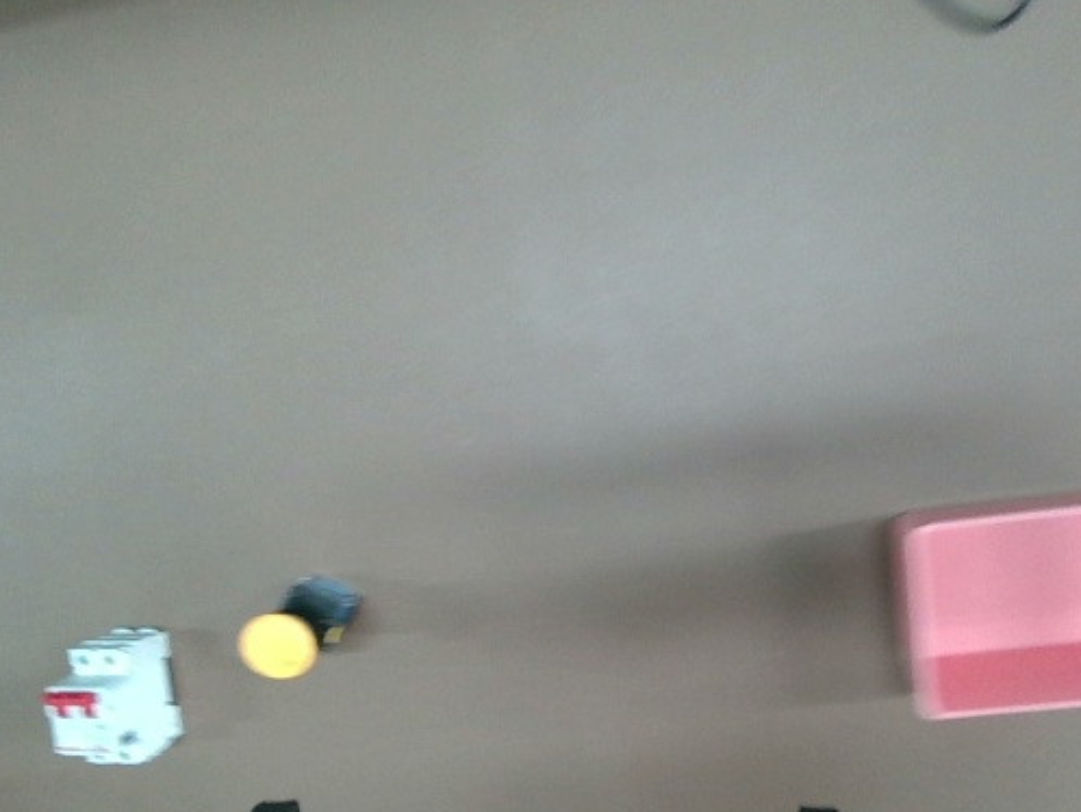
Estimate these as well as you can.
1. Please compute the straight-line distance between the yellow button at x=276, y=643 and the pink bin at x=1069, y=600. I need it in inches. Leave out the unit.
18.4
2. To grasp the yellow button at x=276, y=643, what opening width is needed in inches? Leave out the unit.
1.8
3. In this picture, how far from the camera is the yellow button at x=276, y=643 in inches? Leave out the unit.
18.5
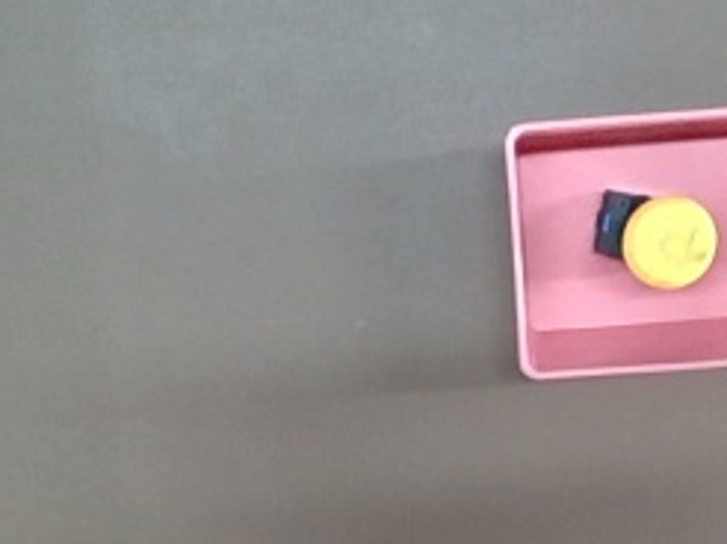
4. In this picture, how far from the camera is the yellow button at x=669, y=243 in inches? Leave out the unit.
18.5
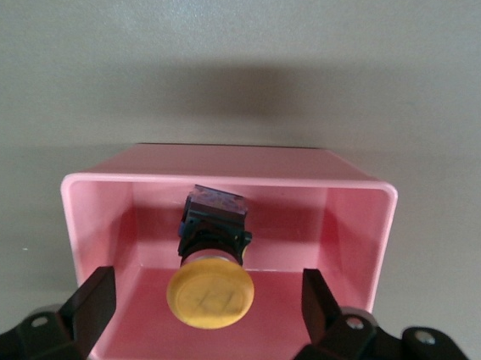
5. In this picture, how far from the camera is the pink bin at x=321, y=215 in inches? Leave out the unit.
8.7
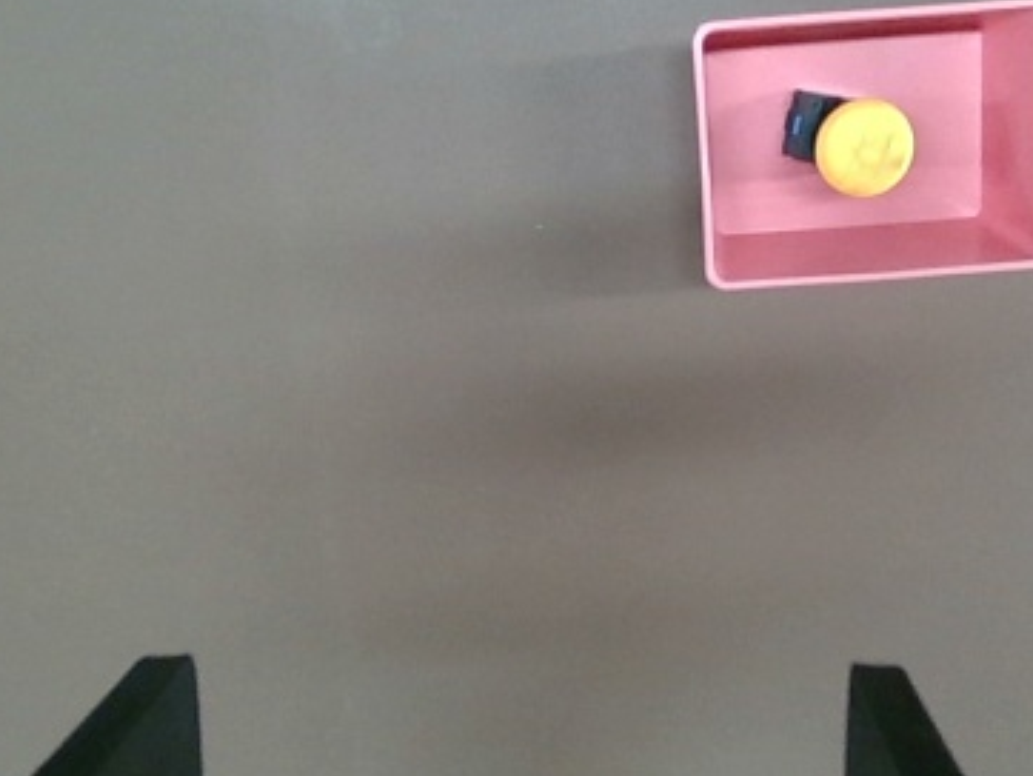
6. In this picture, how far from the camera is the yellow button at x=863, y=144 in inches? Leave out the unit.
17.0
